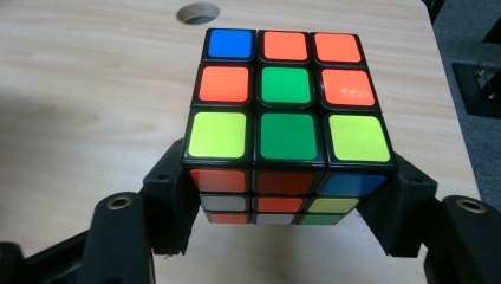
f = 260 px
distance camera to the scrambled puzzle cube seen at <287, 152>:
6.5 cm
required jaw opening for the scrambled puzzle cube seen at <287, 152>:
5.4 cm
